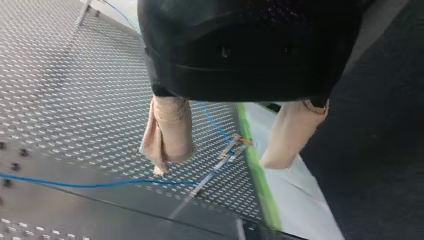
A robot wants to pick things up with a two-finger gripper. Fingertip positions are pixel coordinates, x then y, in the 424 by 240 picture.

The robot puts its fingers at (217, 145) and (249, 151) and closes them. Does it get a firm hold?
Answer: Yes

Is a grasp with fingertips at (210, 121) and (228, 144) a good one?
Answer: No

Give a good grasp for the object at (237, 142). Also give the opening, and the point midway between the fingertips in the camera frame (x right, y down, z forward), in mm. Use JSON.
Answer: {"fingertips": [[220, 145], [247, 152]], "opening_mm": 67, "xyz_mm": [35, 36, 553]}

